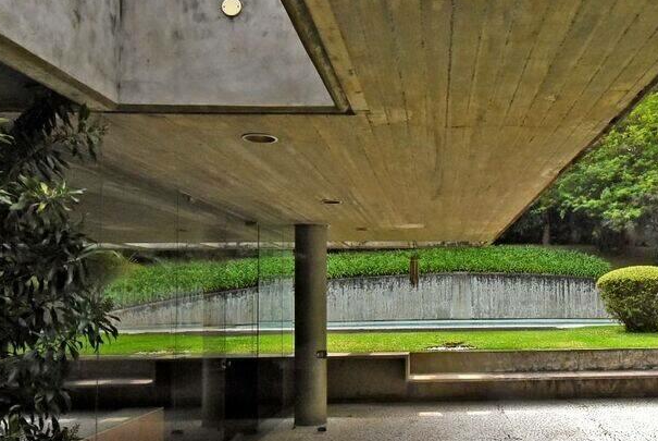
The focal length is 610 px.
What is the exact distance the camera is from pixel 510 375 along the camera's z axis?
8.43 meters

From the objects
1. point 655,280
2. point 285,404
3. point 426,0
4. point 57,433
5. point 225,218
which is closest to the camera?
point 426,0

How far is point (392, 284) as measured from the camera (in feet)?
60.5

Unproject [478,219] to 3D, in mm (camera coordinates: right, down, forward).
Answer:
(2109, -18, 8264)

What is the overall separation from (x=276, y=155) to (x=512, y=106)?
5.92 feet

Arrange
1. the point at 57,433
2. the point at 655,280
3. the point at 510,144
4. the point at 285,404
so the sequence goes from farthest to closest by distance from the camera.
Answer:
the point at 655,280 → the point at 285,404 → the point at 510,144 → the point at 57,433

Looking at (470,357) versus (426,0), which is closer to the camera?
(426,0)

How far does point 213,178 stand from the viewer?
206 inches

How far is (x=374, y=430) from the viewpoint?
274 inches

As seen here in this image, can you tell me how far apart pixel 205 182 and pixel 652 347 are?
7012 millimetres

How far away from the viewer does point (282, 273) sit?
27.5 feet

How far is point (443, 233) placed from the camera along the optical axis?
397 inches

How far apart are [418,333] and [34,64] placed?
13037 millimetres

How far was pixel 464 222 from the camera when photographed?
865cm

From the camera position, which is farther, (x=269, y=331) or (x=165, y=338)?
(x=269, y=331)

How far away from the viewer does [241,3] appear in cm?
353

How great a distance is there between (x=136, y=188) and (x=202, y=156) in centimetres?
82

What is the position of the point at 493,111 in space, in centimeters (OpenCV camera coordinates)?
(95, -62, 339)

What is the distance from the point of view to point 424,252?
19100 mm

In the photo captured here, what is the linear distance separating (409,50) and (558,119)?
131cm

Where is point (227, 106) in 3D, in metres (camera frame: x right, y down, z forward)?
(-0.49, -0.60, 3.49)

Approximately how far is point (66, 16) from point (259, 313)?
4.95m

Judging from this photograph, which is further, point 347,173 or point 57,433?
point 347,173
